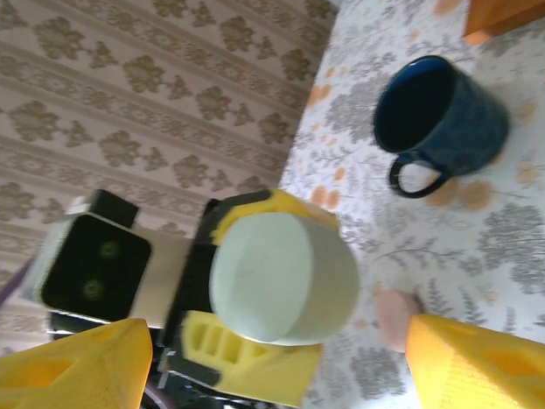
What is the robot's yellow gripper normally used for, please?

It is normally used for grasping and holding objects.

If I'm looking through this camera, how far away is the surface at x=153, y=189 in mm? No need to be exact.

In this image, the depth of the surface at x=153, y=189 is roughly 660 millimetres.

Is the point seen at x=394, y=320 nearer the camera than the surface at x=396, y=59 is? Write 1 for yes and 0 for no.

1

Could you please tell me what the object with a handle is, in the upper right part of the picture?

A dark blue mug

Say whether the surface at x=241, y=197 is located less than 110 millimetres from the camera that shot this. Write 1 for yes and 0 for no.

0

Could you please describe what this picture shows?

A yellow-fingered robot gripper holds a pale, rounded object beside a table with a floral covering, where a dark blue mug and a small pink object can be seen, with patterned wallpaper behind.

